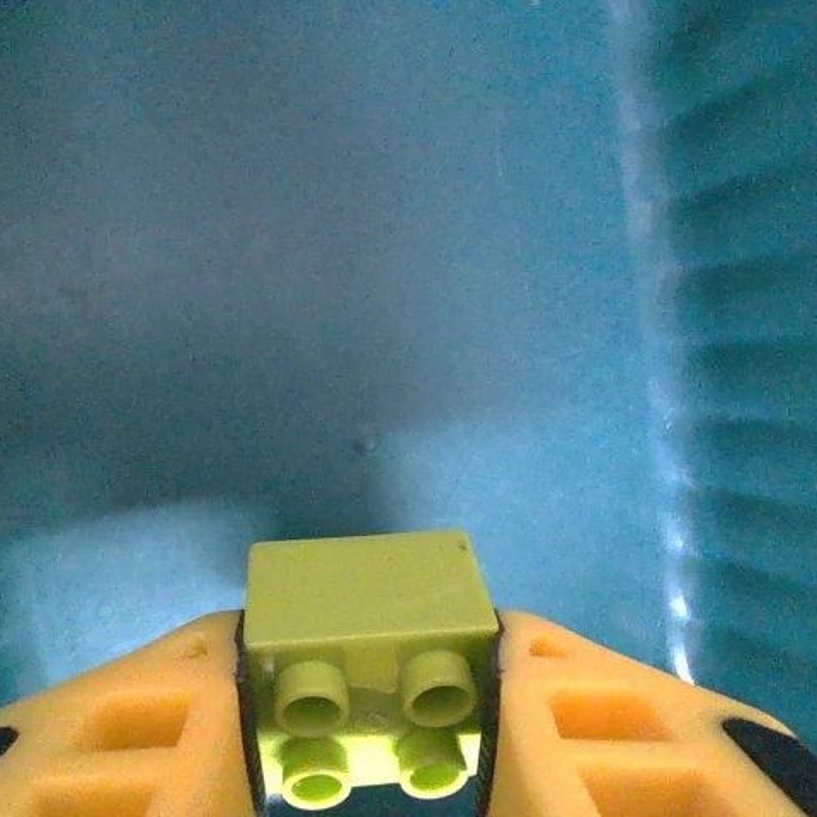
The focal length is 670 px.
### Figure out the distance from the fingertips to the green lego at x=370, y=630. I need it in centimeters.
Approximately 1.4 centimeters

